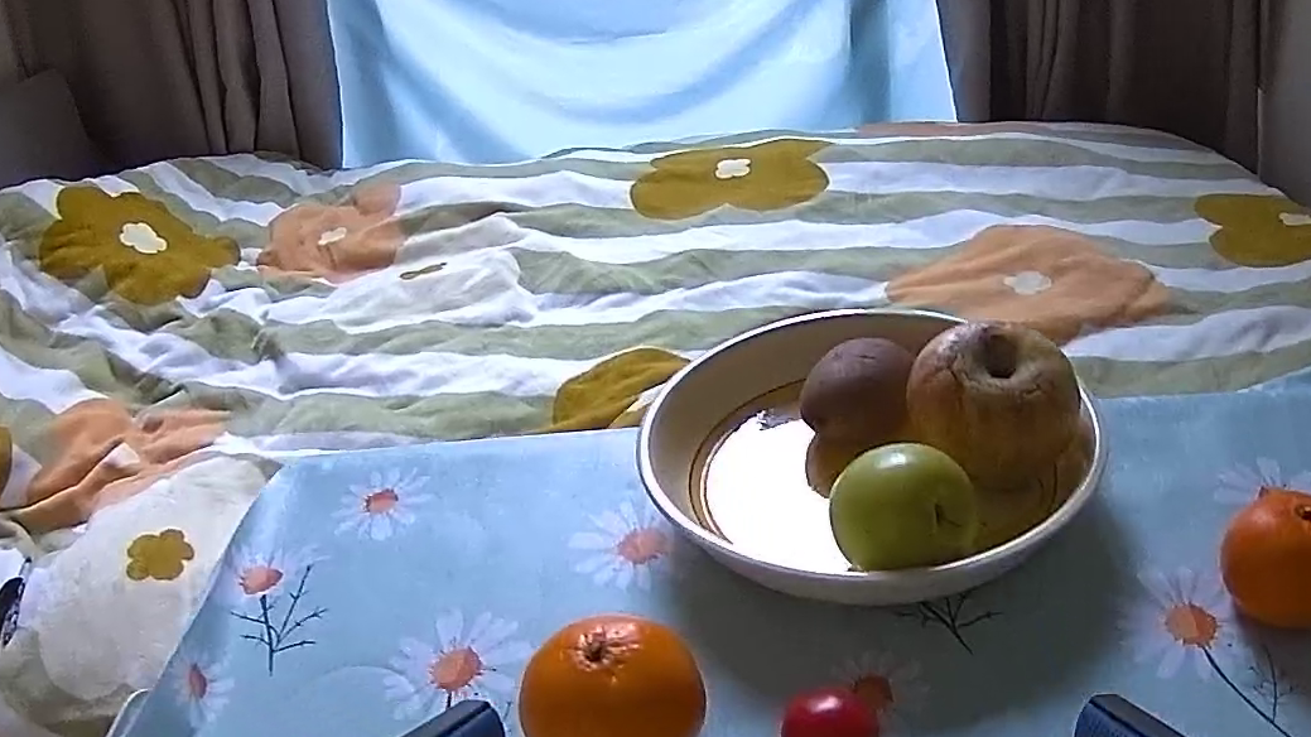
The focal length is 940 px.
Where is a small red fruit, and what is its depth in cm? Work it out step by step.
Pixel: (830, 727)
Edges: (781, 729), (879, 725)
Apparent size = √((879 − 781)² + (729 − 725)²) = 98 px
True size ≈ 3.2 cm
Depth = focal length × true size / apparent size = 940 × 3.2 / 98 = 30.7 cm
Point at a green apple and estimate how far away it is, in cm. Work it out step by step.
Pixel: (902, 506)
Edges: (831, 526), (974, 489)
Apparent size = √((974 − 831)² + (526 − 489)²) = 148 px
True size ≈ 5.5 cm
Depth = focal length × true size / apparent size = 940 × 5.5 / 148 = 34.9 cm
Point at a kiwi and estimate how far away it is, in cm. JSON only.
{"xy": [858, 386], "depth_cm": 42.1}
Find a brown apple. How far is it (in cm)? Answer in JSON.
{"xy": [994, 405], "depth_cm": 36.5}
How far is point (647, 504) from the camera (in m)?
0.428
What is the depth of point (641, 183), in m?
1.218
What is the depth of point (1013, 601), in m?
0.362
